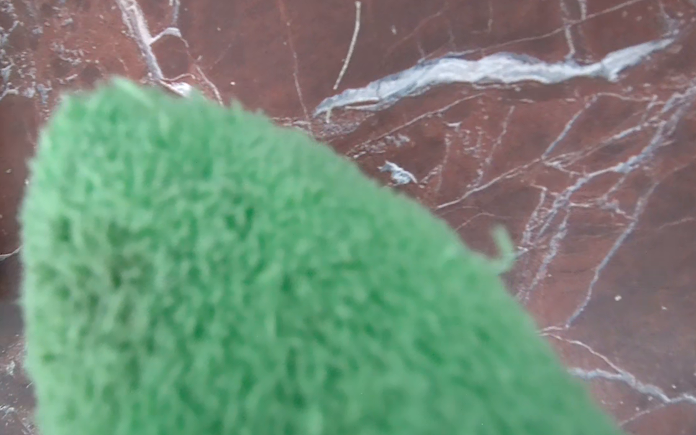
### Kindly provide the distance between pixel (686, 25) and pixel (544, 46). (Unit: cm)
4.5 centimeters

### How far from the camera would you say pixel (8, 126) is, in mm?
203 millimeters

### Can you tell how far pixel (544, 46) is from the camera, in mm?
181 millimeters

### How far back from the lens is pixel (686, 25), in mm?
177 millimeters

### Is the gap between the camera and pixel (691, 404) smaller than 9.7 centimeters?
no

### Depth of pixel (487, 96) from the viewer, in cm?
18.5 centimeters

